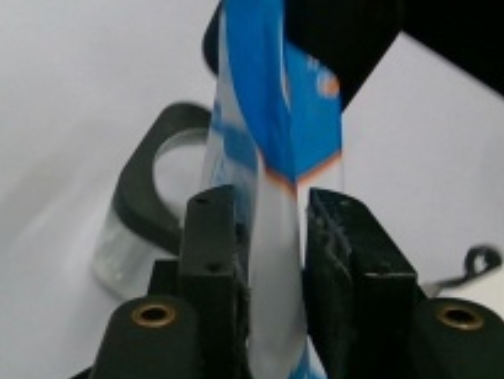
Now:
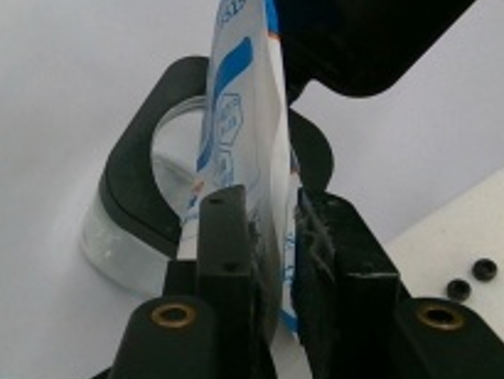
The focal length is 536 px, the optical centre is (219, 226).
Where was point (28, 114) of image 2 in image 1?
[43, 166]
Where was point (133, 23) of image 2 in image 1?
[129, 95]
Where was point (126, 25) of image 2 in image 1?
[123, 97]
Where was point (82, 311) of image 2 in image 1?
[93, 325]
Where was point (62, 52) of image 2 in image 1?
[70, 118]
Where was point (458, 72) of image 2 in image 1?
[406, 129]
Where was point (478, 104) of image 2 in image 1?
[426, 155]
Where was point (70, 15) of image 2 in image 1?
[76, 90]
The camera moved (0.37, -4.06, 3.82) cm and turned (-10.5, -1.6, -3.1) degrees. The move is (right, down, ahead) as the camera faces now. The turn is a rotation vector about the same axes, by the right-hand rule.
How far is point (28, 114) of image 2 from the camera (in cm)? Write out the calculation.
In image 1: (43, 166)
Lens distortion: small
Without the rotation = (43, 166) rotated by (10.5, 1.6, 3.1) degrees = (59, 55)
Parallax in y = 55 - 114 = -59 px
Pixels from centre = 55 - 226 = -171 px
Depth = (focal length * move down - pixels from centre * move ahead) / parallax = (536 * (-4.06) - (-171) * 3.82) / (-59) = (-2176.16 - (-653.22)) / (-59) = -1522.94 / (-59) = 25.8 cm
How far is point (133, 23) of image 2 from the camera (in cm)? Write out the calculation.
In image 1: (129, 95)
Lens distortion: small
Without the rotation = (129, 95) rotated by (10.5, 1.6, 3.1) degrees = (149, -19)
Parallax in y = -19 - 23 = -42 px
Pixels from centre = -19 - 226 = -245 px
Depth = (focal length * move down - pixels from centre * move ahead) / parallax = (536 * (-4.06) - (-245) * 3.82) / (-42) = (-2176.16 - (-935.9)) / (-42) = -1240.26 / (-42) = 29.5 cm
